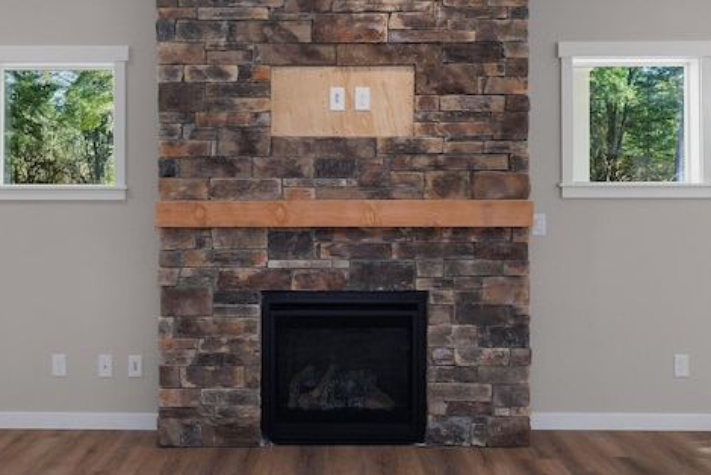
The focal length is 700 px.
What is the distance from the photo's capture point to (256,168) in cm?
359

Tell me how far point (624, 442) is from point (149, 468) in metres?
2.45

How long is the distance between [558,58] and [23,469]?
3.50 meters

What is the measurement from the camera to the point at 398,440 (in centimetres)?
367

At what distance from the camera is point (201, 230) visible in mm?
3606

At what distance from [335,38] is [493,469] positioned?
2269mm

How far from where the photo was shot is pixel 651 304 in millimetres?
4021

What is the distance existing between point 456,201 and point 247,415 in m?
1.55

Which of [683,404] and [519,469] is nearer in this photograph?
[519,469]

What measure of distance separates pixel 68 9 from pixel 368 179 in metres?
1.98

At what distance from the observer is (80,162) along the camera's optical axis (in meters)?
4.02

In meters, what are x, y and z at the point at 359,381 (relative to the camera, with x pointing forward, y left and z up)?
(3.78, -0.02, -0.77)

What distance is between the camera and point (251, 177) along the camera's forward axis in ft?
11.8

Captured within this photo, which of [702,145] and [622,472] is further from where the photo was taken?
[702,145]

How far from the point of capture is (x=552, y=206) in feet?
13.1

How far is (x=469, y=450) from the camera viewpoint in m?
3.64

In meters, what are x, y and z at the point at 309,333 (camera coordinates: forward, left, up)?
(3.73, 0.25, -0.51)

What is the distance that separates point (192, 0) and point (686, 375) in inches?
134

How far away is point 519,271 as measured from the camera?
3.67m

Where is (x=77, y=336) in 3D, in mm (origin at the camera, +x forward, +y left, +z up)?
(3917, 1582, -564)

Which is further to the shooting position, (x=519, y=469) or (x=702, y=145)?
(x=702, y=145)
